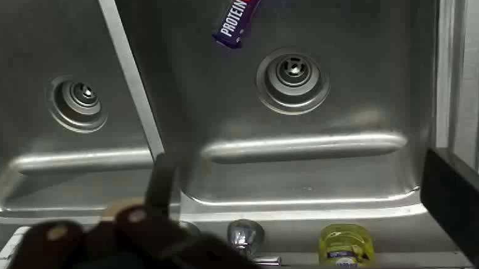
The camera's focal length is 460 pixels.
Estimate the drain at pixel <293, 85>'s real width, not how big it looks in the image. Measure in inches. 4.2 inches
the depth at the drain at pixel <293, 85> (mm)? 688 millimeters
